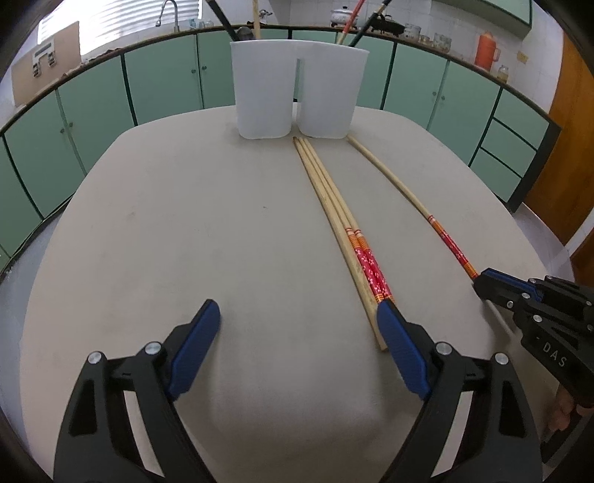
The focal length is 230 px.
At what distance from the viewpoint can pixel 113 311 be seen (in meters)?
0.110

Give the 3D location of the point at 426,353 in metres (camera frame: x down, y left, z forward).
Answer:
(0.041, -0.048, 0.069)

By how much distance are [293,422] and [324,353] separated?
0.041m

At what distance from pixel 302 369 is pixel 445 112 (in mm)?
1627

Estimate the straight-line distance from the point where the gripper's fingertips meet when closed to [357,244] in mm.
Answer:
57

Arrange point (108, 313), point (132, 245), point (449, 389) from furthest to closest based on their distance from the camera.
point (132, 245) > point (108, 313) > point (449, 389)

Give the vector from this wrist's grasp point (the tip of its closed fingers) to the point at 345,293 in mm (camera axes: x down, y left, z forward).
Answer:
(-5, -28, 2)

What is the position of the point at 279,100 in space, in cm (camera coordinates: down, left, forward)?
(-16.0, 2.1, 21.9)

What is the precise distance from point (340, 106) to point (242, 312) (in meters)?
0.243

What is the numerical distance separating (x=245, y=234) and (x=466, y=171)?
0.319 m

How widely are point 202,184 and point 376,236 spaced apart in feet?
0.515

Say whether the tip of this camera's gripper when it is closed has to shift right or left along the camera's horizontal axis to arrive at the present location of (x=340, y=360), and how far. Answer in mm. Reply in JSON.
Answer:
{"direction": "right", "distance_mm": 22}

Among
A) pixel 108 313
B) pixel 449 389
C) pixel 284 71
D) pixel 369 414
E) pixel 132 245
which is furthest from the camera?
pixel 284 71

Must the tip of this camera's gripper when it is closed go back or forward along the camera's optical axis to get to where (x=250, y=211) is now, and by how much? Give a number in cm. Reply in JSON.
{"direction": "forward", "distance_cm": 4.1}

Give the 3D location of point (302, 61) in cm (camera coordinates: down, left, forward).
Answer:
(-19.2, -0.3, 18.4)

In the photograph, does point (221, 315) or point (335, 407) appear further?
point (221, 315)

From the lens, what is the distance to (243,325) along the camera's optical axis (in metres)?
0.117

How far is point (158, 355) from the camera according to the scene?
64 mm

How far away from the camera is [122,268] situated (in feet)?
0.430

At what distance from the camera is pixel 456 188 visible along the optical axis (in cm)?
22.2

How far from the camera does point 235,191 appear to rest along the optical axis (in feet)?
0.614

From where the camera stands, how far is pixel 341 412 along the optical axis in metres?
0.089

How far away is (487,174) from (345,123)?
150.3cm

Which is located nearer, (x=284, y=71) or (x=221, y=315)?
(x=221, y=315)

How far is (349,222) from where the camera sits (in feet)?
0.548

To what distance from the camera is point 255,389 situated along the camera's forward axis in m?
0.095
